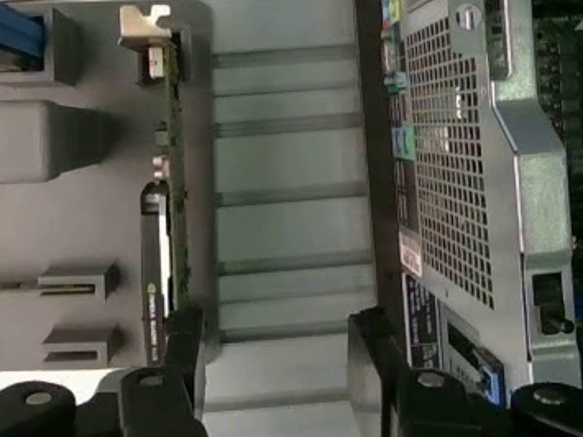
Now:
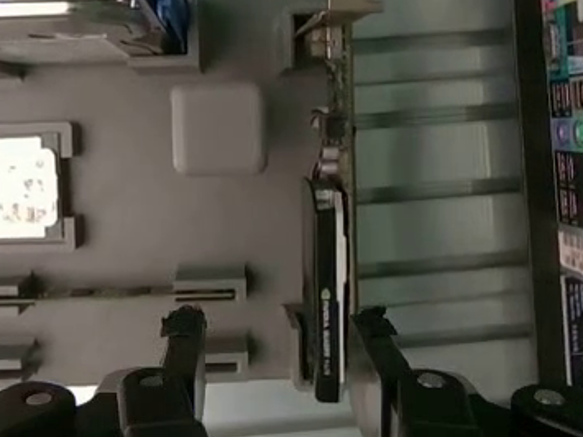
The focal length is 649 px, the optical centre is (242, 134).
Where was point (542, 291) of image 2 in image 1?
[385, 287]
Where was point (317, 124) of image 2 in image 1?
[158, 133]
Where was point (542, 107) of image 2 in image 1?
[383, 117]
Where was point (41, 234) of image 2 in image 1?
out of view
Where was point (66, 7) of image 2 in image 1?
out of view
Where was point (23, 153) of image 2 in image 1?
out of view
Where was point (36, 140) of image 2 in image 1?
out of view
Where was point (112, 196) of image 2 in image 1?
out of view
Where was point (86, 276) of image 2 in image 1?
out of view
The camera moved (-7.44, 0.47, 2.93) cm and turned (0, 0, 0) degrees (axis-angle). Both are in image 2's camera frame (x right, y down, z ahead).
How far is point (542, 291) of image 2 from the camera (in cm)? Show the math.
Same point in image 1: (385, 287)
Lens distortion: small
Corrected for the turn = (385, 287) rotated by (0, 0, 0) degrees = (385, 287)
Shift in x = 385 - 542 = -157 px
Pixels from centre = 385 - 242 = 143 px
Depth = (focal length * move right - pixels from centre * move ahead) / shift = (649 * (-7.44) - 143 * 2.93) / (-157) = (-4828.56 - 418.99) / (-157) = -5247.55 / (-157) = 33.4 cm
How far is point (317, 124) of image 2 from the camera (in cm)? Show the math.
Same point in image 1: (158, 133)
Lens distortion: small
Corrected for the turn = (158, 133) rotated by (0, 0, 0) degrees = (158, 133)
Shift in x = 158 - 317 = -159 px
Pixels from centre = 158 - 242 = -84 px
Depth = (focal length * move right - pixels from centre * move ahead) / shift = (649 * (-7.44) - (-84) * 2.93) / (-159) = (-4828.56 - (-246.12)) / (-159) = -4582.44 / (-159) = 28.8 cm
